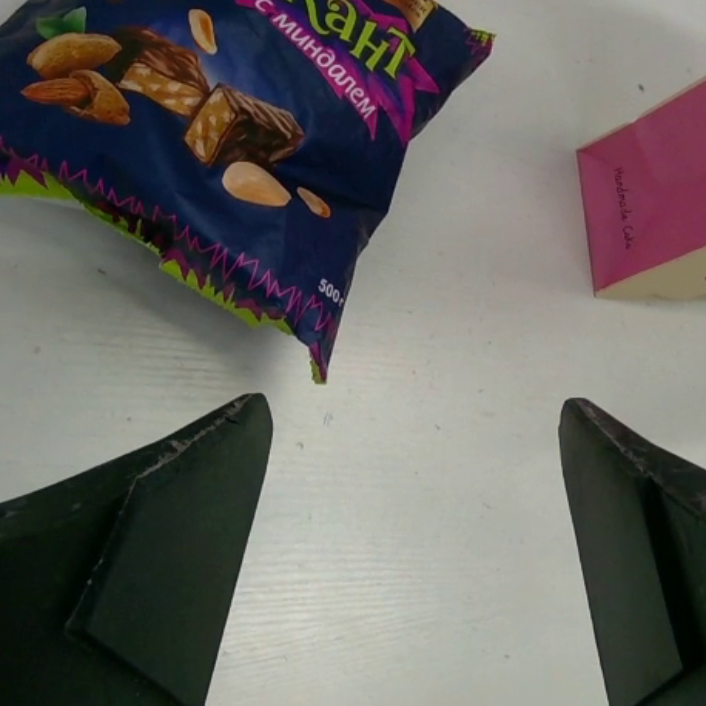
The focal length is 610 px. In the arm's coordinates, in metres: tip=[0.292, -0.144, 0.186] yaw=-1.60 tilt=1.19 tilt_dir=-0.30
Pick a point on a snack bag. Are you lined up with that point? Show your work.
Snack bag: at (216, 105)
Where the gripper would land if lowered straight down: (232, 443)
Offset right in the picture ≈ -0.035 m
Offset up in the picture ≈ 0.128 m
Picture right, in the arm's axes = (cos(yaw), sin(yaw)) = (cos(-1.60), sin(-1.60)) = (-0.029, -1.000)
Picture up, in the arm's axes = (-sin(yaw), cos(yaw)) = (1.000, -0.029)
Move = offset right * picture right + offset up * picture up = -0.035 * (-0.029, -1.000) + 0.128 * (1.000, -0.029) = (0.129, 0.031) m
New position = tip + move = (0.292, -0.144) + (0.129, 0.031) = (0.421, -0.113) m
Length of the move = sqrt(0.129^2 + 0.031^2) = 0.133 m
Lined up (within 0.02 m)? 0.133 >= 0.02, so no
